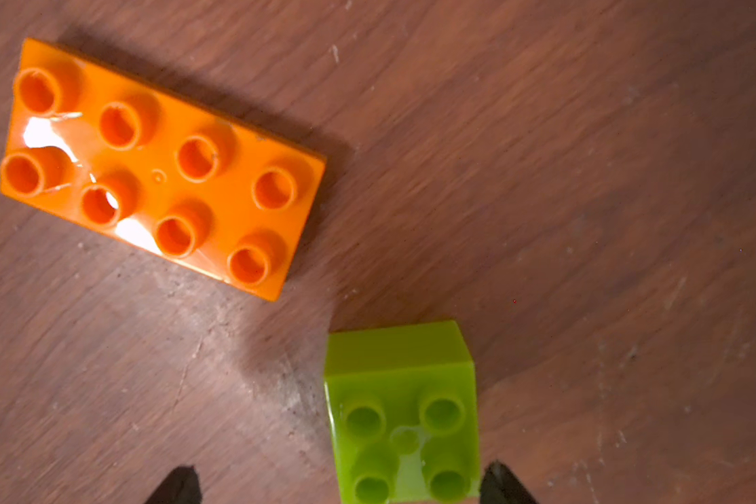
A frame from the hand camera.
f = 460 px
Input: Give the depth of the orange brick near [161, 169] relative to the camera. No need to be exact.
Output: About 0.10 m.
Input: Find the true width of the small green brick near [401, 420]. No need to be exact.
Output: Probably around 0.03 m.
Input: Give me the depth of the small green brick near [401, 420]. No need to be exact.
Output: It's about 0.10 m away.
